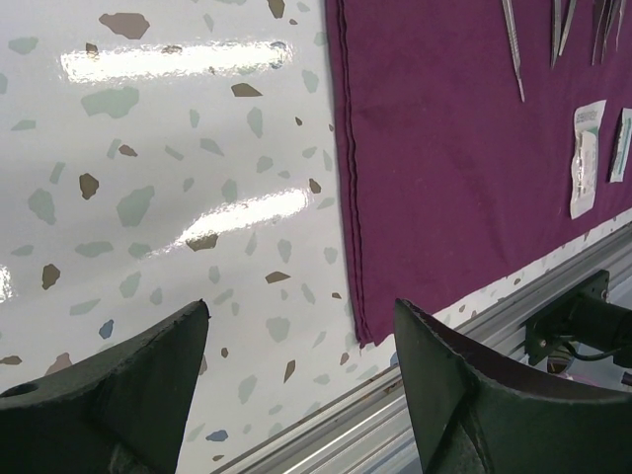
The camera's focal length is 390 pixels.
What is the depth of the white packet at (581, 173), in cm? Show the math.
True span ≈ 13.1 cm
Edges: (577, 217), (590, 104)
Apparent span = √((590 - 577)² + (217 - 104)²) = 114 px
Depth = focal length · true span / apparent span = 390 · 13.1 / 114 = 44.8 cm
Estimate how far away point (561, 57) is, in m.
0.382
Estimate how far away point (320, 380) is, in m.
0.305
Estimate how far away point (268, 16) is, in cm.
21.7
